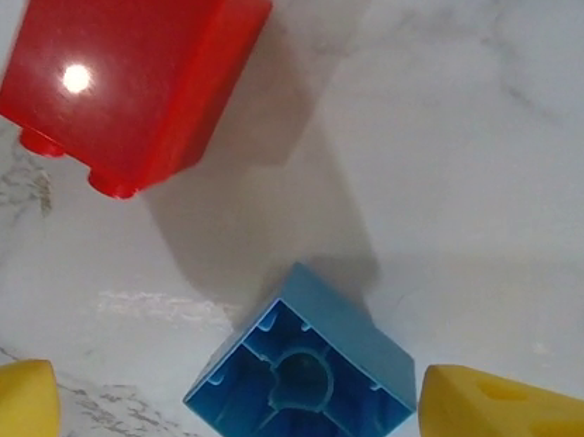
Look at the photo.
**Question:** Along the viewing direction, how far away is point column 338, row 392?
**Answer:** The camera is 116 mm from point column 338, row 392.

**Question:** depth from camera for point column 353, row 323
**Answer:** Maybe 116 mm.

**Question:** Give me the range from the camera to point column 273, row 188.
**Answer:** I'd say 120 mm.

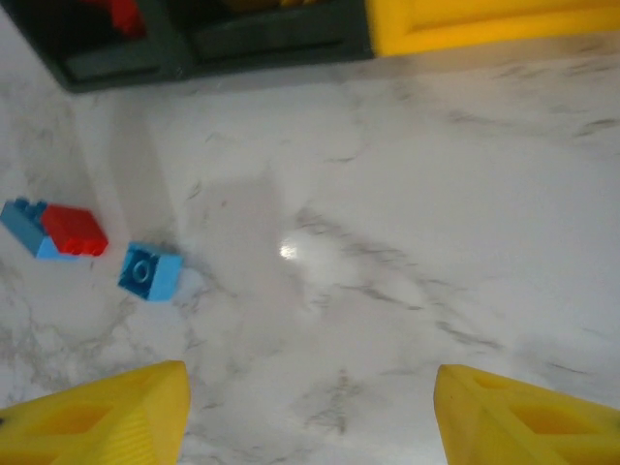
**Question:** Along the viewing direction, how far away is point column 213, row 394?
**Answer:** The camera is 240 mm from point column 213, row 394.

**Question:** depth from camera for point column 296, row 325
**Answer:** Maybe 219 mm.

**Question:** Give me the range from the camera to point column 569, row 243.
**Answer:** I'd say 166 mm.

